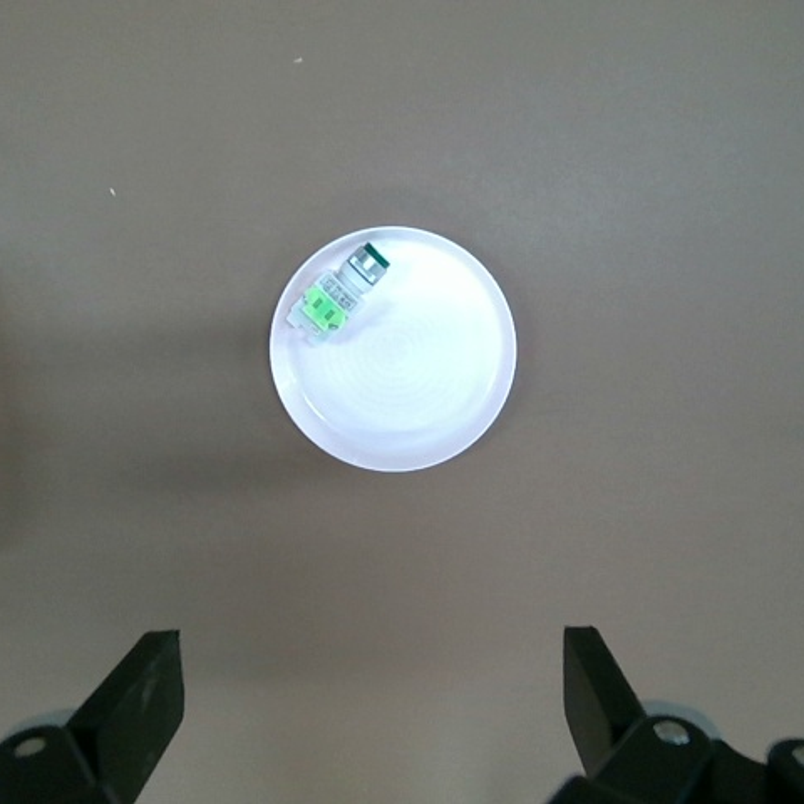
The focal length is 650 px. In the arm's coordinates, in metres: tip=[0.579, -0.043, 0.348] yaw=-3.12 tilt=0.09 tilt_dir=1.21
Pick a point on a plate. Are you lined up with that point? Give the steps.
Plate: pixel (406, 386)
Spot straight below the gripper: (412, 391)
Error right in the picture: about -0.006 m
Error up in the picture: about 0.005 m
Picture right, in the arm's axes = (cos(yaw), sin(yaw)) = (cos(-3.12), sin(-3.12)) = (-1.000, -0.022)
Picture up, in the arm's axes = (-sin(yaw), cos(yaw)) = (0.022, -1.000)
Move = error right * picture right + error up * picture up = -0.006 * (-1.000, -0.022) + 0.005 * (0.022, -1.000) = (0.006, -0.005) m
Target = tip + move = (0.579, -0.043) + (0.006, -0.005) = (0.585, -0.048) m
Distance to move = sqrt(0.006^2 + (-0.005)^2) = 0.008 m
Lined up (within 0.02 m)? 0.008 < 0.02, so yes
